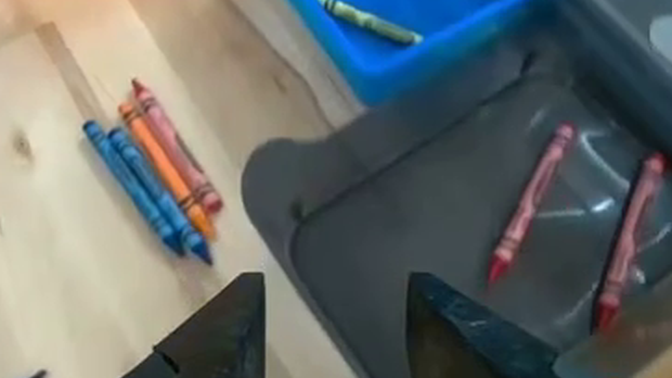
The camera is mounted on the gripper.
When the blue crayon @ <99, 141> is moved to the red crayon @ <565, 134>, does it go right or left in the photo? right
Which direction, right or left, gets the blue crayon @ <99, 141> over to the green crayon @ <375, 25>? right
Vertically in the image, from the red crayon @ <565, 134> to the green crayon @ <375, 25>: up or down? up
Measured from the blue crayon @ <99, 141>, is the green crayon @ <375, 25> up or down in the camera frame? up
